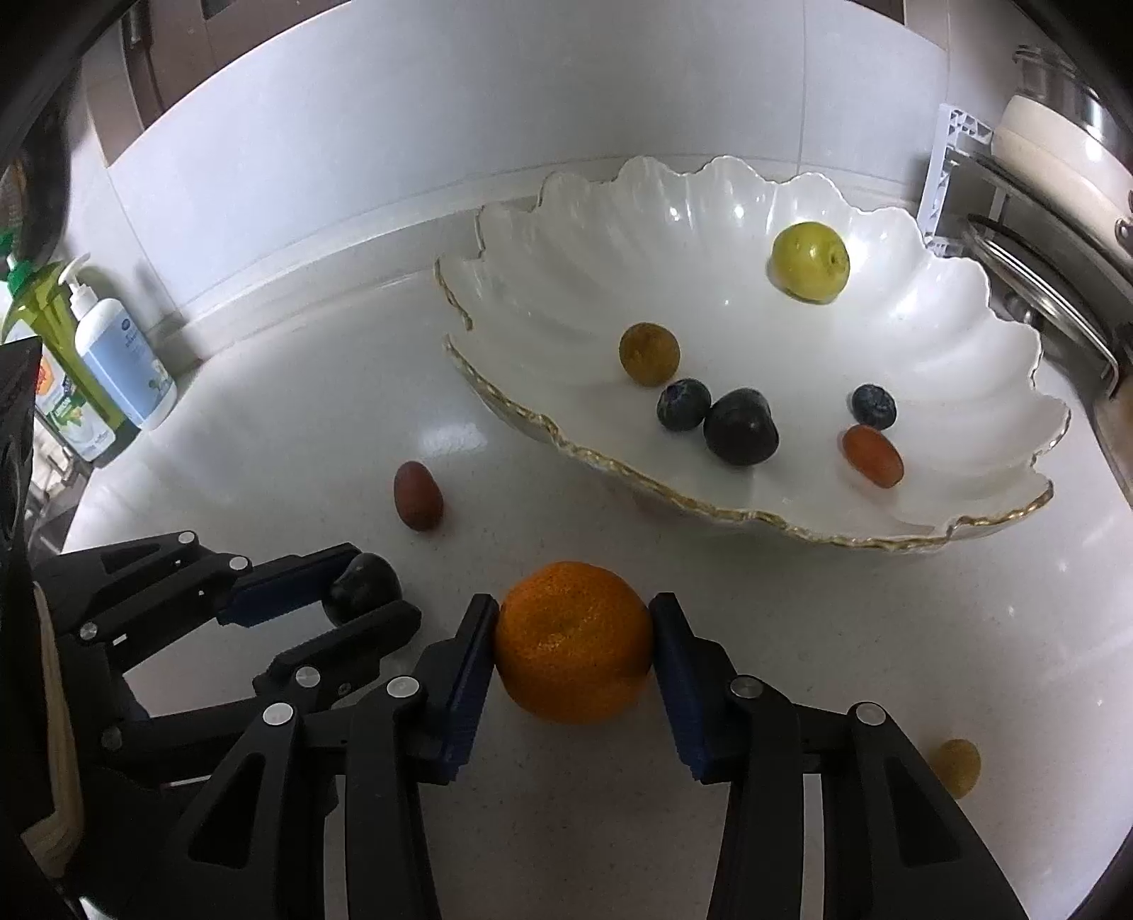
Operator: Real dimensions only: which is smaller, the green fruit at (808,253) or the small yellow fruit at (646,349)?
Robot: the small yellow fruit
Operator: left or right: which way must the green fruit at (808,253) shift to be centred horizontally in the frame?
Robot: left
